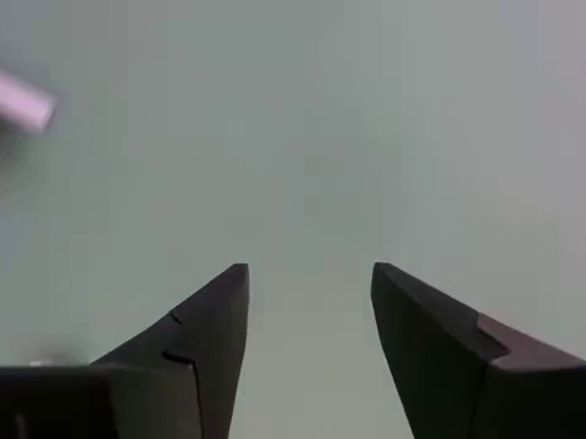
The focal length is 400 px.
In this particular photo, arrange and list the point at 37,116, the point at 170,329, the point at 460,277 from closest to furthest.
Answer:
the point at 170,329, the point at 37,116, the point at 460,277

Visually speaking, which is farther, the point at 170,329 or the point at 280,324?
the point at 280,324

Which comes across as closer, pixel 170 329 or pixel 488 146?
pixel 170 329

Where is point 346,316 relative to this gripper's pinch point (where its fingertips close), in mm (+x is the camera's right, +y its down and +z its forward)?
(19, 31, 96)

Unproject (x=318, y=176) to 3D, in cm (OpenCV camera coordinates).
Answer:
(1.2, -2.1, 19.8)

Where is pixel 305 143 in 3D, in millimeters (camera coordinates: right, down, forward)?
(6, -37, 197)

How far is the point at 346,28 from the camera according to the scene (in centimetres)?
19.3

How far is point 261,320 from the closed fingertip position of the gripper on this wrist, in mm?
103

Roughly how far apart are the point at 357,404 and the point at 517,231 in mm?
121

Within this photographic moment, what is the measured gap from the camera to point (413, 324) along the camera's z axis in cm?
8.4

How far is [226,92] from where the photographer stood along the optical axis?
0.633 feet

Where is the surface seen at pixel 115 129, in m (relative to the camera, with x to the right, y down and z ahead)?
(-0.087, -0.044, 0.192)

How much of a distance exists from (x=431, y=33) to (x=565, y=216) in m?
0.114

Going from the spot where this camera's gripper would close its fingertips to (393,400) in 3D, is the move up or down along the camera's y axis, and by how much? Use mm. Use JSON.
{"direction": "down", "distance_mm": 76}

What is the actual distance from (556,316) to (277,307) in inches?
5.69

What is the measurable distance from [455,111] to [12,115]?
212 mm

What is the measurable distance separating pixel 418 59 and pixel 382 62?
17mm

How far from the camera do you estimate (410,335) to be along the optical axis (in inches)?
3.34

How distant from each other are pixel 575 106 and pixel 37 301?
288mm

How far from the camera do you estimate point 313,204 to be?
0.200 m

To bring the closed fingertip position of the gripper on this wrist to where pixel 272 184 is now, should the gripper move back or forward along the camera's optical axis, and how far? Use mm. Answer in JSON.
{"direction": "forward", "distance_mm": 89}

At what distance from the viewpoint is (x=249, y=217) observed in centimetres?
19.9

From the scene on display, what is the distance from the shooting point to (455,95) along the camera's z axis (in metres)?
0.198

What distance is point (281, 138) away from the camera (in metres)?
0.196

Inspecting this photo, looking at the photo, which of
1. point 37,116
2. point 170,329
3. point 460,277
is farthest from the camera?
point 460,277

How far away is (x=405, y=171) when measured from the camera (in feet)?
0.656
